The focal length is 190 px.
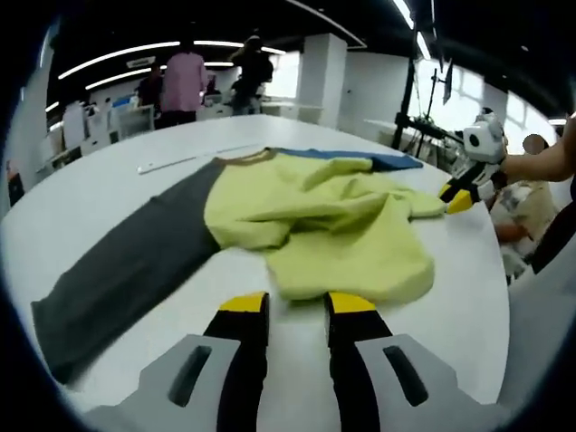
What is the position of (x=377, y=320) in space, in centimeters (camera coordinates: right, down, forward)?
(4.4, 5.2, 7.8)

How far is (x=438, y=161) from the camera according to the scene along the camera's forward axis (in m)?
1.49

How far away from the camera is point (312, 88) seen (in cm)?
370.5

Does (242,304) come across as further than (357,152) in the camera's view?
No

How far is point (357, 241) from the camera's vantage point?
0.17 metres

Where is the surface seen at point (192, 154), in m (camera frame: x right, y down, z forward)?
(-0.211, -0.133, 0.371)

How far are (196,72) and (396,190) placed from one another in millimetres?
1927

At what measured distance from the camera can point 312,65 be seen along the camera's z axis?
343.0 centimetres

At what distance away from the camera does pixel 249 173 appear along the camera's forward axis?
286 mm

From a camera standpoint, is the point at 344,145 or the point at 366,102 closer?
the point at 344,145

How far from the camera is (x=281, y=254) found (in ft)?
0.52

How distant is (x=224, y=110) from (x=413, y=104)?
404.4 cm

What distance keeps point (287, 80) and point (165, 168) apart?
537.3cm

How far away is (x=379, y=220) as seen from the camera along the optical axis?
181 mm

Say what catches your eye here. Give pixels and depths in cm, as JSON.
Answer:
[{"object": "garment", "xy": [333, 225], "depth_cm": 17.5}]

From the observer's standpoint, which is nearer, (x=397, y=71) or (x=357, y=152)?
(x=357, y=152)

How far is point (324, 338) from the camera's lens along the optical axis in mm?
103

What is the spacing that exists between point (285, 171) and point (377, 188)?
0.493 ft
